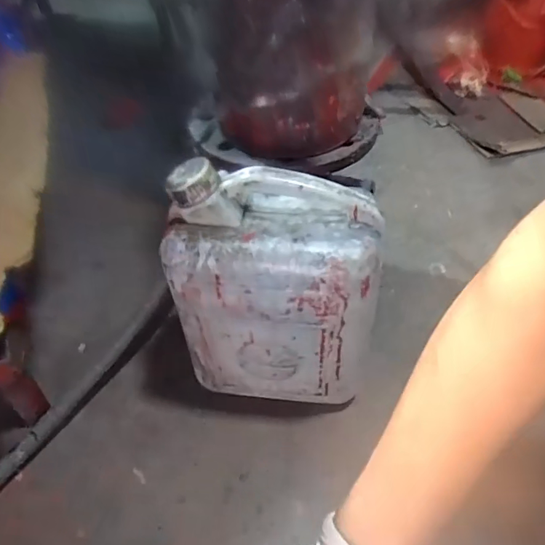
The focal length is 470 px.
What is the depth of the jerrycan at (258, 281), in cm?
46.7
